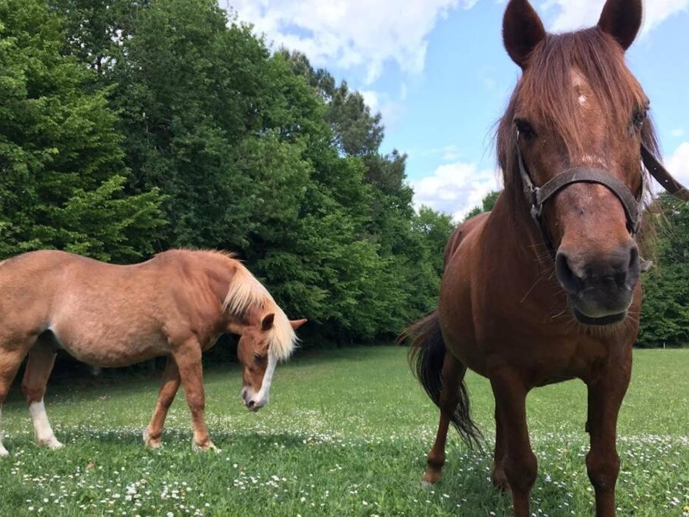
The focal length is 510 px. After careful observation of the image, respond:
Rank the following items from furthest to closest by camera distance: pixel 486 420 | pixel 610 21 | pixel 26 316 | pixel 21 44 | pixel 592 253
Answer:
pixel 21 44
pixel 486 420
pixel 26 316
pixel 610 21
pixel 592 253

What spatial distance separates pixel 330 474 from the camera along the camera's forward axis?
4.41 metres

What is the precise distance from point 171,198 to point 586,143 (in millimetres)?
20329

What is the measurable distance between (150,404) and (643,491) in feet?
44.1

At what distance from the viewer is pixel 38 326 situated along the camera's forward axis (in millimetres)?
5472

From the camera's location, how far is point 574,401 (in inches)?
605

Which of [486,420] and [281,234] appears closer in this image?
[486,420]

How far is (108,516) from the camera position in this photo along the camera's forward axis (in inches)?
133

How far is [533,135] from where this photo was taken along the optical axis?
7.36 ft

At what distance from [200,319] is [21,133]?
44.9 ft

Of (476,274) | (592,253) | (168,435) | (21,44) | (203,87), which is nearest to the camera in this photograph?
(592,253)

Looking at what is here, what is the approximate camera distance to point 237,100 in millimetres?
24057

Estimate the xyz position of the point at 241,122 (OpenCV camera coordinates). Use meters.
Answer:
(-4.91, -6.49, 24.54)

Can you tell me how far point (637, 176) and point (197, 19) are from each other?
2231 cm

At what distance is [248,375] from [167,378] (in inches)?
38.2

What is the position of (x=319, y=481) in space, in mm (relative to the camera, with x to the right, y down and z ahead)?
(-202, 1804, 4161)

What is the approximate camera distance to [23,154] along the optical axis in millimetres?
14574

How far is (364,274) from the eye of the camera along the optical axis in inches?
1298

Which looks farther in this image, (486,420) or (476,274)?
(486,420)

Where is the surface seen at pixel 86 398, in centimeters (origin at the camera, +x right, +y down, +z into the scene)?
(-862, 468, 1722)

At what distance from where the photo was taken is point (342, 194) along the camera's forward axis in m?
35.1

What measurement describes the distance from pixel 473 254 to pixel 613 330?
1002mm

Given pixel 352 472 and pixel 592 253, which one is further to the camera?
pixel 352 472
